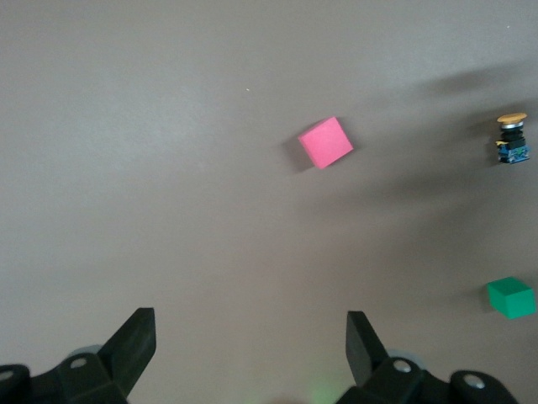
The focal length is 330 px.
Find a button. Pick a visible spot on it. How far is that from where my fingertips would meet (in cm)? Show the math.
Where the fingertips would meet: at (251, 328), depth ≈ 16.4 cm
Button: at (512, 139), depth ≈ 53.7 cm
Ahead = object depth - fingertip depth = 53.7 - 16.4 = 37.3 cm
Right of the fingertips ≈ 41.1 cm
Down from the fingertips ≈ -17.2 cm
Distance = √(ahead² + right² + down²) = √(37.3² + 41.1² + (-17.2)²) = 58.1 cm
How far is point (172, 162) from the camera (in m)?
0.56
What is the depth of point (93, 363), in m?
0.10
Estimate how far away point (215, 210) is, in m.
0.58
